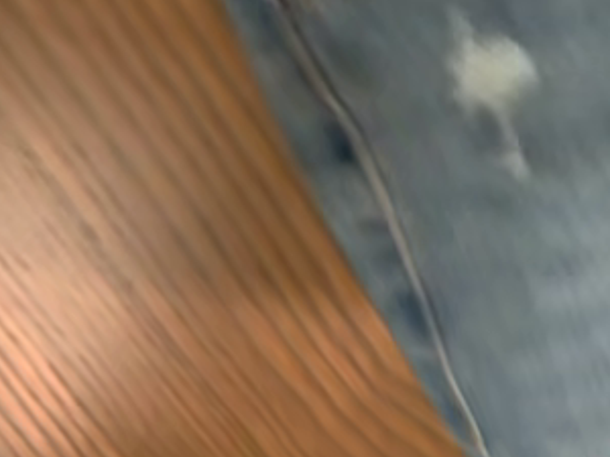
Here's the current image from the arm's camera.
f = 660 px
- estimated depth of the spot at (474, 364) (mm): 201
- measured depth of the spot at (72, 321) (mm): 193
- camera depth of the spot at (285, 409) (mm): 205
